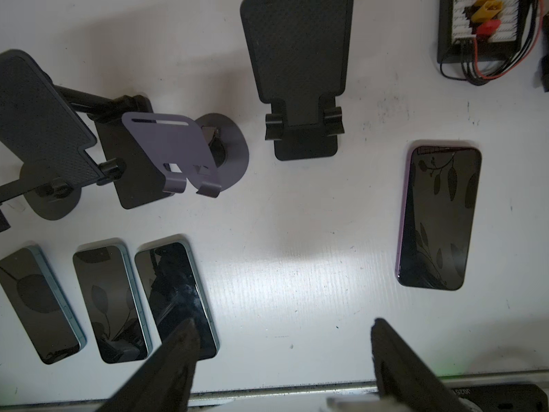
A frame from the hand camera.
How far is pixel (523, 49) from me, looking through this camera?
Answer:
roughly 0.205 m
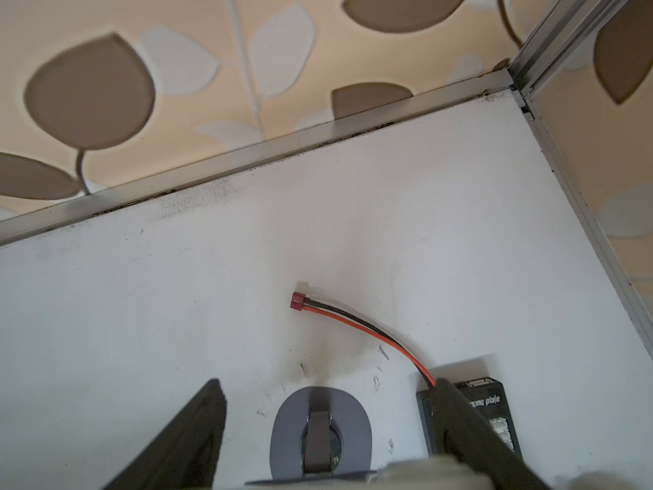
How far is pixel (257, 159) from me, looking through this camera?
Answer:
roughly 0.293 m
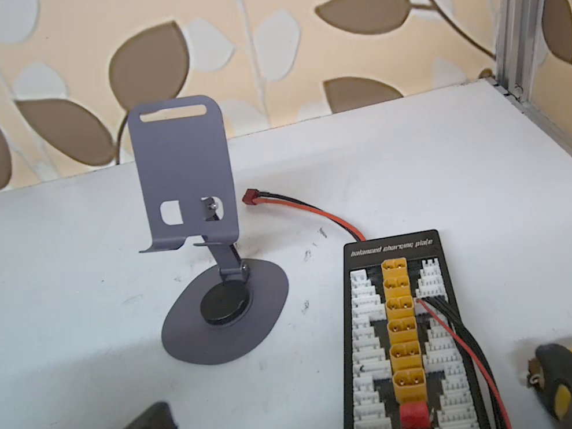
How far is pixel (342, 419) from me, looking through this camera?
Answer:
roughly 0.205 m
